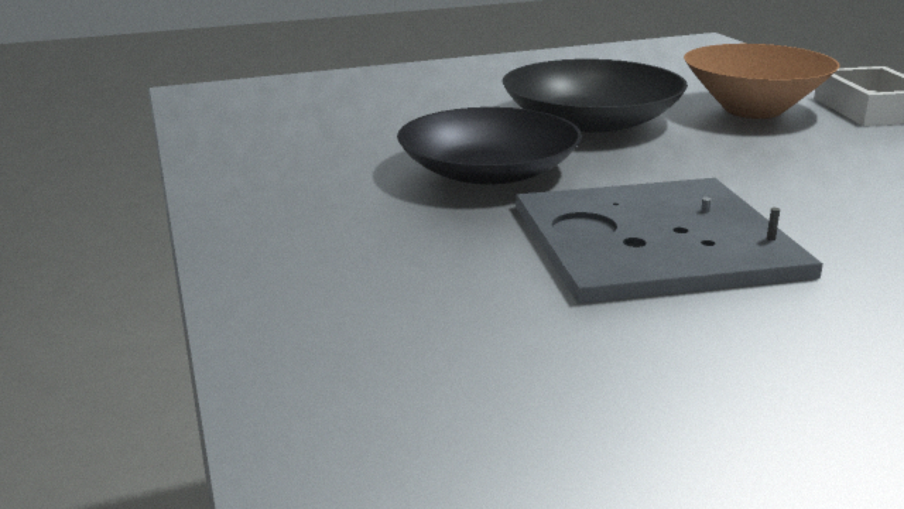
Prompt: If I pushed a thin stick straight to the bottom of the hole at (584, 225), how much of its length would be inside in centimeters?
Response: 0.5 cm.

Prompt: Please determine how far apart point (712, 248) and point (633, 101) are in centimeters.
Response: 33.3 cm.

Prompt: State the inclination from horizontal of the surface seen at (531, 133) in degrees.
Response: 41°.

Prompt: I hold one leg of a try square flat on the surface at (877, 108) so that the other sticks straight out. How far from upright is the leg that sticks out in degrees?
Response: 90°.

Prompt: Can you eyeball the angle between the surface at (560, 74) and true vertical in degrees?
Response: 39°.

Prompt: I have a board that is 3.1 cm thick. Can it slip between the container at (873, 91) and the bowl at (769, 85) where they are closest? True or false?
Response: False.

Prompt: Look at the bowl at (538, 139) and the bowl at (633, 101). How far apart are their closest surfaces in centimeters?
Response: 0.8 cm.

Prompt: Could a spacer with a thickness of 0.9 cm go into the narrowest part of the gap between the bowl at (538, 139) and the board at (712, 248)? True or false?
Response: True.

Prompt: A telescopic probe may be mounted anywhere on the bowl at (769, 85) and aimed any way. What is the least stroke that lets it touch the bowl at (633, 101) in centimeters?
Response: 1.1 cm.

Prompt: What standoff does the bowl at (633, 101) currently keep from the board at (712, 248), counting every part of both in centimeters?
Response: 10.8 cm.

